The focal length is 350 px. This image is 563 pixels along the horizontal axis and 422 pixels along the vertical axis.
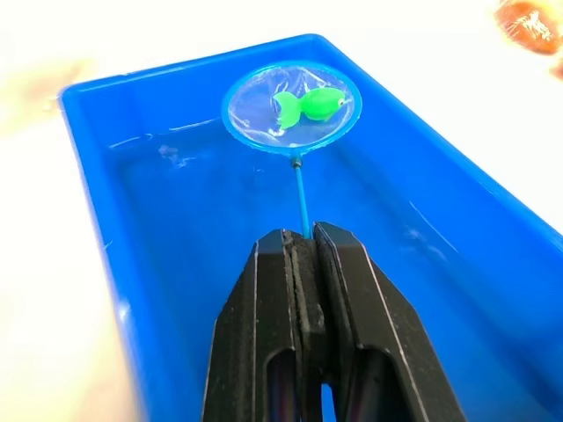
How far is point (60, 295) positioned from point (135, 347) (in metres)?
0.10

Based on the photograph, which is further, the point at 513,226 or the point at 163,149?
the point at 163,149

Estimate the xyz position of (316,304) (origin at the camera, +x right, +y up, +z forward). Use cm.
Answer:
(0.7, -1.8, 6.5)

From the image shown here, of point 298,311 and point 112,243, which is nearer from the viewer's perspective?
point 298,311

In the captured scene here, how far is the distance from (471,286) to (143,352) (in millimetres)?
172

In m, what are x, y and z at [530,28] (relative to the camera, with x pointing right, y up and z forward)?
(0.313, 0.226, 0.427)

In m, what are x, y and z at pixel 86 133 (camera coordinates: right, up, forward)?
(-0.112, 0.043, 0.196)

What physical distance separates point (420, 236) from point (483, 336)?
0.210 feet

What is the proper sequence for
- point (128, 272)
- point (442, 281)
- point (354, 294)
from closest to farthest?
point (354, 294) → point (128, 272) → point (442, 281)

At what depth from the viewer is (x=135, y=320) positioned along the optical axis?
126 mm

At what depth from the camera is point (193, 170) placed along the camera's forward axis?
238 mm

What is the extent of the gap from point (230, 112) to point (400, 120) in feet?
0.34

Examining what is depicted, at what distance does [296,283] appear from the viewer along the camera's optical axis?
0.07 m

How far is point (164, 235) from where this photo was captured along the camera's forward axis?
205mm

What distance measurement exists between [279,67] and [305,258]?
14.7 cm

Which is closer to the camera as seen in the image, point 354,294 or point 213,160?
point 354,294

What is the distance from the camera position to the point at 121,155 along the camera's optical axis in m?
0.24

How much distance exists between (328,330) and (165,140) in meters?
0.22

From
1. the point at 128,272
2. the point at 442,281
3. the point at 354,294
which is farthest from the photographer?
the point at 442,281

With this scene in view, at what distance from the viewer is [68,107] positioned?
204 millimetres

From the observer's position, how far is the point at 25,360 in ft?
0.55

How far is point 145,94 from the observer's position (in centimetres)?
22.5

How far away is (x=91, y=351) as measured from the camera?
0.559ft
